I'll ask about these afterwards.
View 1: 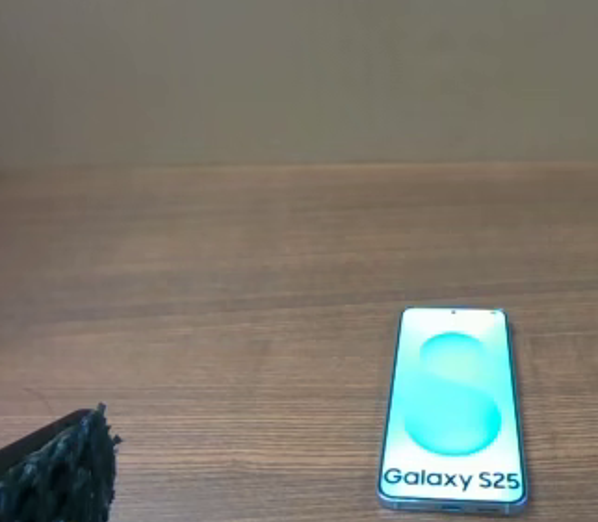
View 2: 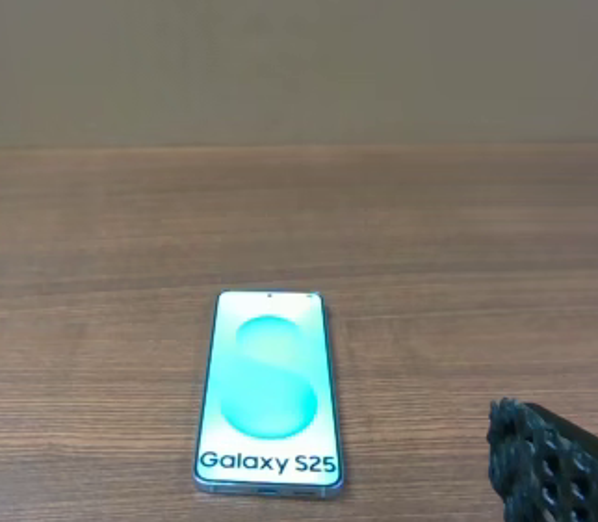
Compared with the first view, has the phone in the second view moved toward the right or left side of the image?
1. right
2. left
2.
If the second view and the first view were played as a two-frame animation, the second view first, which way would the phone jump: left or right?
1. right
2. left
1.
